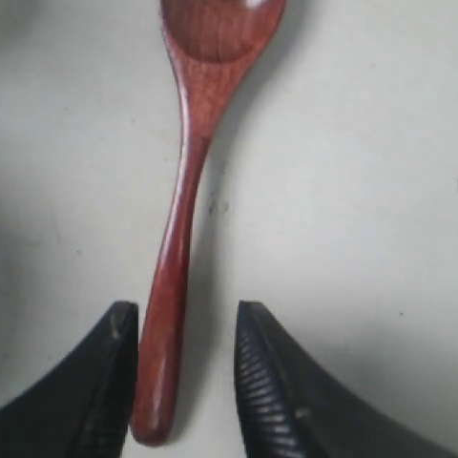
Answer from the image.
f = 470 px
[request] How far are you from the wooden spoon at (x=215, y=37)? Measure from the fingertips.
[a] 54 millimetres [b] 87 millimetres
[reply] b
